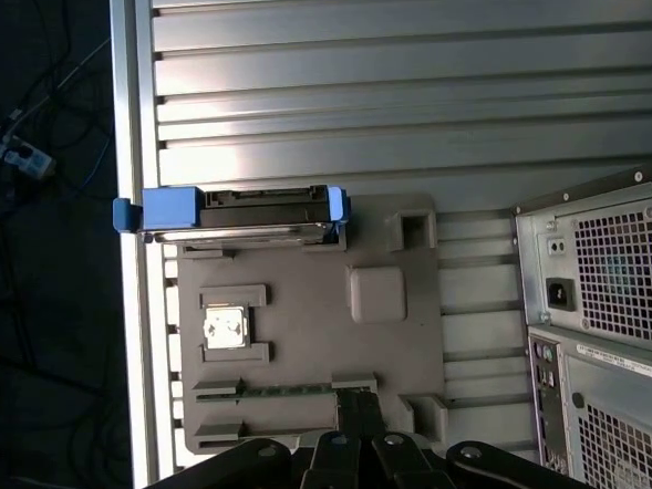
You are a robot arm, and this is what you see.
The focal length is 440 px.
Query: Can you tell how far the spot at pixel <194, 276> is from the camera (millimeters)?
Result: 362
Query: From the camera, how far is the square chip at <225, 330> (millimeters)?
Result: 350
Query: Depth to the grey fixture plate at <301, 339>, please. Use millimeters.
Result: 362
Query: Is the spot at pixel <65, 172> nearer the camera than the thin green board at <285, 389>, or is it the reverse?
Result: thin green board at <285, 389>
